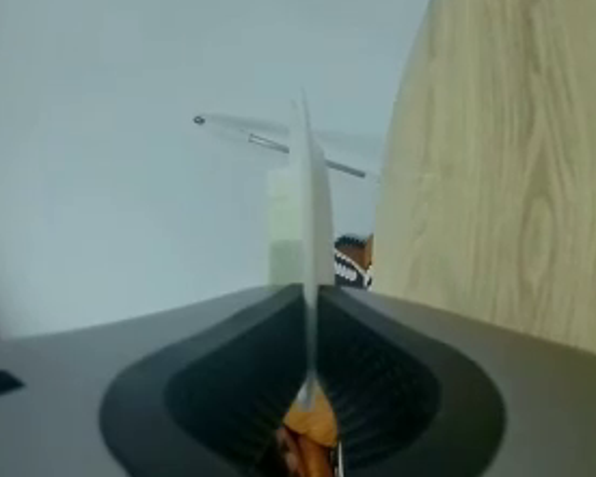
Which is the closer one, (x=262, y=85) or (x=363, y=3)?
(x=363, y=3)

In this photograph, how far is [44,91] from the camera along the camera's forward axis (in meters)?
0.81

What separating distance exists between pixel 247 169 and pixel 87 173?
551 millimetres

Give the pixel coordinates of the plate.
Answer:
(307, 197)

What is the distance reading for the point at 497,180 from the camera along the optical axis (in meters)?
0.21

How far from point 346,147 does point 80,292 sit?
1323 millimetres

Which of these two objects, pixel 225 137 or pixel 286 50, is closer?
pixel 286 50

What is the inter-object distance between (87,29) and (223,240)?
77.2 cm

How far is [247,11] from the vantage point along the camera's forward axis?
2.130 feet

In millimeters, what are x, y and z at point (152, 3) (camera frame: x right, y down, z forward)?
(-387, -559, 641)

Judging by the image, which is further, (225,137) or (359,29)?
(225,137)

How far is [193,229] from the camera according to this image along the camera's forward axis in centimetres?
110.3

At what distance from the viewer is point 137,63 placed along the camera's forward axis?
74.7 centimetres

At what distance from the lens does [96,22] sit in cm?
67.4

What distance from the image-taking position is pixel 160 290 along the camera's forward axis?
4.304 feet

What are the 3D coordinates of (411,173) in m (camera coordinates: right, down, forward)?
(0.143, -0.077, 0.392)

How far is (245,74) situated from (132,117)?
0.37m

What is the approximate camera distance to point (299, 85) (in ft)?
2.52
